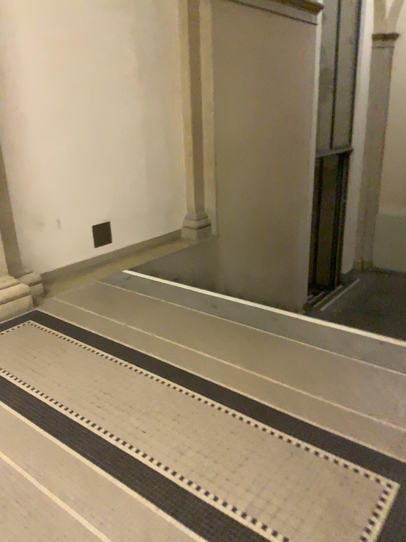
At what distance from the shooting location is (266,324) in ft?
9.48

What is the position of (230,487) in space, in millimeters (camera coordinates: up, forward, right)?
(-809, 1630, 104)

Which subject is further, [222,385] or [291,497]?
[222,385]

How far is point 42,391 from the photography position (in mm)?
2242

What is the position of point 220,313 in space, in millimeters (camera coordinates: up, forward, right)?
(-330, 3051, 122)

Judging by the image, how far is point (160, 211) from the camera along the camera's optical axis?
4691 millimetres

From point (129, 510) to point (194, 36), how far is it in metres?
4.25

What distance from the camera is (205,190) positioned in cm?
486

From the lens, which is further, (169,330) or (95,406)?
(169,330)

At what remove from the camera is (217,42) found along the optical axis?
14.8 feet

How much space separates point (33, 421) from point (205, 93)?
361cm

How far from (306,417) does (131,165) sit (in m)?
3.00

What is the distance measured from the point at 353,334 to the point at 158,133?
281 cm

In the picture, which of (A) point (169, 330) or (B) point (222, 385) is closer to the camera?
(B) point (222, 385)

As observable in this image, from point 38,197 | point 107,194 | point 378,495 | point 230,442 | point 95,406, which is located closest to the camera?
point 378,495

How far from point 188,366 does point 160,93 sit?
9.76 feet

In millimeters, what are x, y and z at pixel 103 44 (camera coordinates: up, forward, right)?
(1847, 3742, -826)

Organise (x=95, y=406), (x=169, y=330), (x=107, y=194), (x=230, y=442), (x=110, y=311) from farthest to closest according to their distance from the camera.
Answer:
1. (x=107, y=194)
2. (x=110, y=311)
3. (x=169, y=330)
4. (x=95, y=406)
5. (x=230, y=442)

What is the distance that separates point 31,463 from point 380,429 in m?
1.44

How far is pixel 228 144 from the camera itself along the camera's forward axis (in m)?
4.89

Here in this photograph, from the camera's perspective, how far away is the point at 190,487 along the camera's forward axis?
164 cm

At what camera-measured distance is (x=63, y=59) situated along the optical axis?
3.47m

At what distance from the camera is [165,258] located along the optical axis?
448 cm
